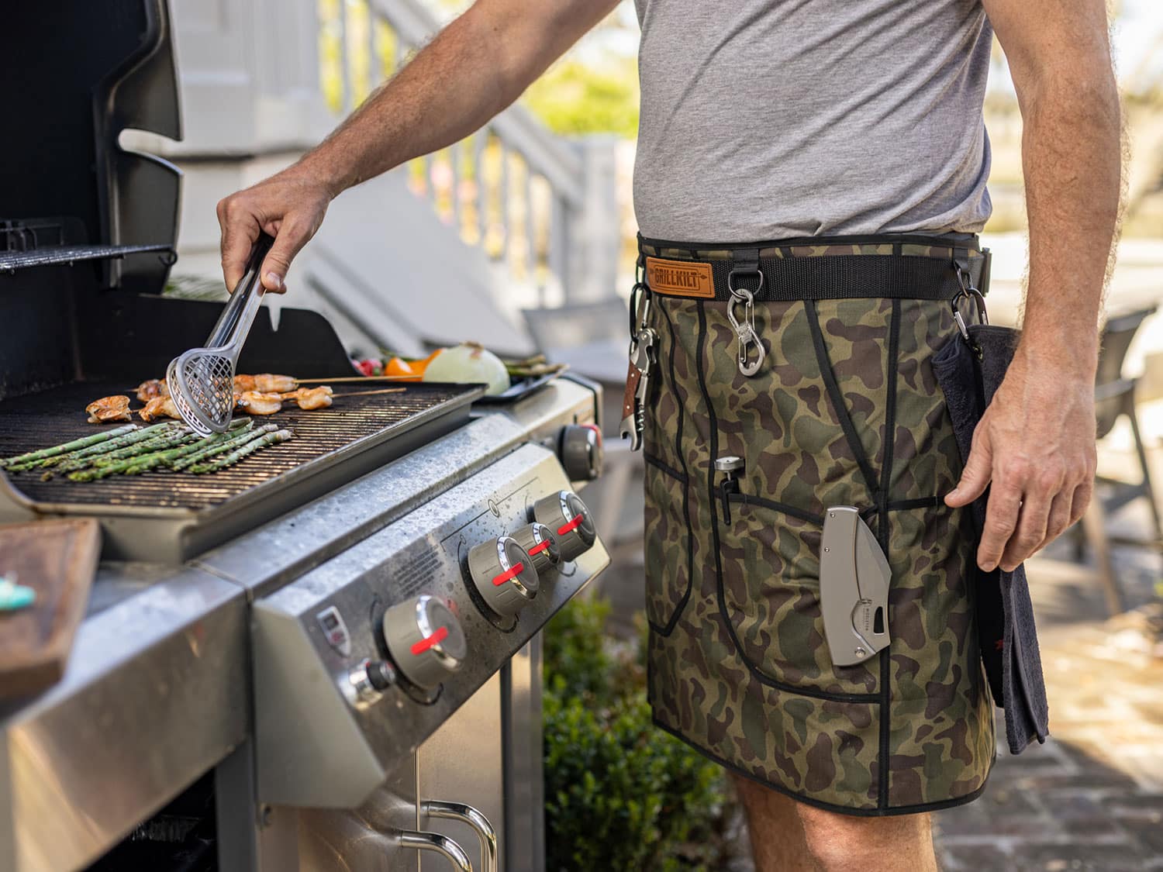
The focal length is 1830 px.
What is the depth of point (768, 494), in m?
2.05
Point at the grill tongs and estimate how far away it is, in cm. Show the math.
Pixel: (219, 355)
Edges: (191, 427), (267, 236)
Apparent size = √((267 - 191)² + (427 - 236)²) = 206 px
Actual size ≈ 20.6 cm
Distance = focal length × actual size / apparent size = 1830 × 20.6 / 206 = 183.0 cm
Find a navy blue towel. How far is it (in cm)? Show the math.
Pixel: (995, 586)
Edges: (971, 328), (1023, 746)
Apparent size = √((1023 - 971)² + (746 - 328)²) = 421 px
Actual size ≈ 46.1 cm
Distance = focal length × actual size / apparent size = 1830 × 46.1 / 421 = 200.4 cm
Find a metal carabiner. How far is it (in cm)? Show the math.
Pixel: (746, 323)
Edges: (737, 270), (751, 374)
Apparent size = √((751 - 737)² + (374 - 270)²) = 105 px
Actual size ≈ 11.7 cm
Distance = focal length × actual size / apparent size = 1830 × 11.7 / 105 = 203.9 cm
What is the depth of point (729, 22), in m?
2.05
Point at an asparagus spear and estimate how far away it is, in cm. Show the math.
Pixel: (142, 460)
Edges: (70, 480), (225, 437)
Apparent size = √((225 - 70)² + (480 - 437)²) = 161 px
Actual size ≈ 14.9 cm
Distance = focal length × actual size / apparent size = 1830 × 14.9 / 161 = 169.4 cm
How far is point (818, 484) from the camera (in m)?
2.02
